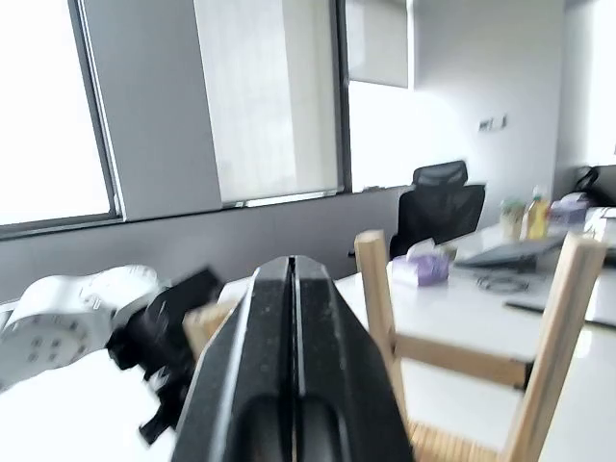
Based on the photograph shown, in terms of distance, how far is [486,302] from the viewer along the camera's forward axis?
0.636 m

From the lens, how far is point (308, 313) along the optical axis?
6.7 centimetres

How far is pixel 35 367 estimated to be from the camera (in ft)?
0.740

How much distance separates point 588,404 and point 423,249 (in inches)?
19.90

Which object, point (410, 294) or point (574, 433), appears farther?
point (410, 294)

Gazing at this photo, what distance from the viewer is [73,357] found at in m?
0.234

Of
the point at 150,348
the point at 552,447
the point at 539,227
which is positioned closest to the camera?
the point at 150,348

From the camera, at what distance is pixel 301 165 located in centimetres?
194.4

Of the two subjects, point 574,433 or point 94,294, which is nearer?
point 94,294

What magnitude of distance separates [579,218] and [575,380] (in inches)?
48.94

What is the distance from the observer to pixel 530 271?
775 mm

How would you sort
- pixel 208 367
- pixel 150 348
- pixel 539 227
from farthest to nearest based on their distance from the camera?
pixel 539 227 → pixel 150 348 → pixel 208 367

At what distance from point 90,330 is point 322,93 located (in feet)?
6.915

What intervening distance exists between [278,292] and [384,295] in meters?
0.186

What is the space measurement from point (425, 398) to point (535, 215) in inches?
38.72

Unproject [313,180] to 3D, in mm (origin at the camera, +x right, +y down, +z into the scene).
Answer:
(93, -463, 2011)

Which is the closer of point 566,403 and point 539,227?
point 566,403

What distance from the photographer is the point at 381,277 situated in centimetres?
23.7

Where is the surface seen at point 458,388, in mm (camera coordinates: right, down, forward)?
(213, 189, 392)

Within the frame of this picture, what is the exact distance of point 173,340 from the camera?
0.675 ft

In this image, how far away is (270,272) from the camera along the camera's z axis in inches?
3.19

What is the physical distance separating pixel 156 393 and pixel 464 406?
352 mm

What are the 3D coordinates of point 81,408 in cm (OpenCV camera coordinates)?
(-32.3, 23.9, 43.0)
